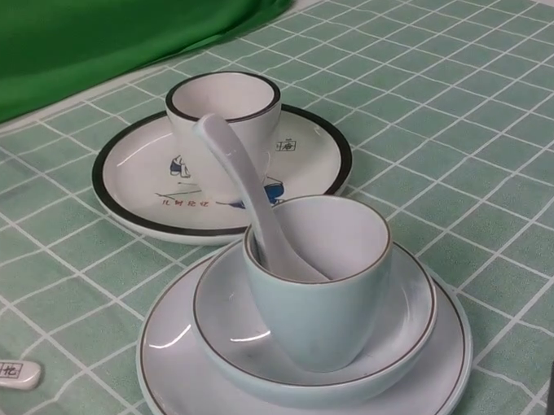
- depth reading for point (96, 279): 48.0cm
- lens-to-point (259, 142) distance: 49.9cm
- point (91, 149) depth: 61.7cm
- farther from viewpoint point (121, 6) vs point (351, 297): Point (121, 6)
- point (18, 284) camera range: 47.5cm
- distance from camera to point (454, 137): 61.0cm
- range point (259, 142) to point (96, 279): 13.9cm
